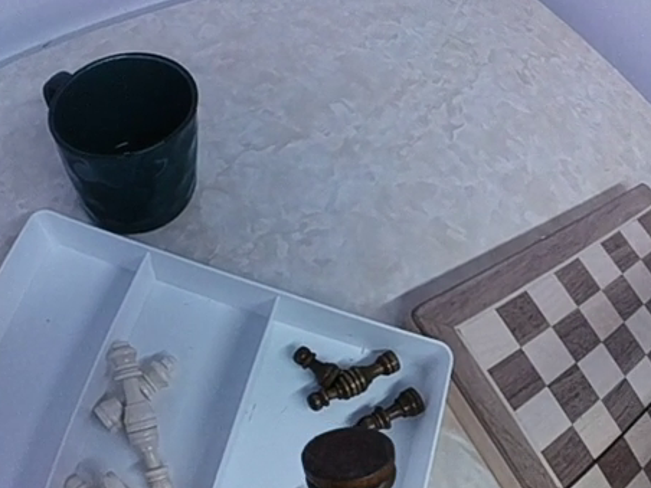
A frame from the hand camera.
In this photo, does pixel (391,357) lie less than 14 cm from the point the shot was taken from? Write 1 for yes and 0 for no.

0

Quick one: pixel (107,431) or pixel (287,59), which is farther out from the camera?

Pixel (287,59)

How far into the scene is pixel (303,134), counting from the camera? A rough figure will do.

39 cm

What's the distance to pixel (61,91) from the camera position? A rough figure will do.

27 cm

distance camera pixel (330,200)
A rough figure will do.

36 cm

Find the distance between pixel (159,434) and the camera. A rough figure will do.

26 cm

